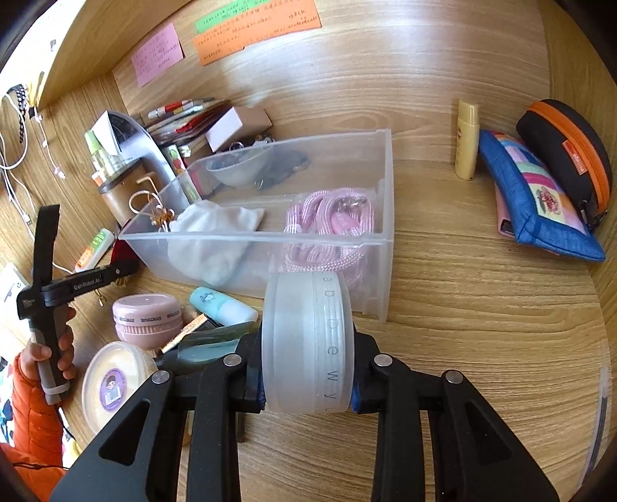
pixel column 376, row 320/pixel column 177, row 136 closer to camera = pixel column 376, row 320
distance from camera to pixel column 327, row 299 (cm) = 8.4
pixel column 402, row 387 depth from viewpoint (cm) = 6.3
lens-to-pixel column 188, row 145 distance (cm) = 27.6
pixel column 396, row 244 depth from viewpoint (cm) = 19.8
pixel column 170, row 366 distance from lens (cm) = 12.4
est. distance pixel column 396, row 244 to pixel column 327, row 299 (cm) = 13.7
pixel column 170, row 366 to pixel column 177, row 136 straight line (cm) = 29.0
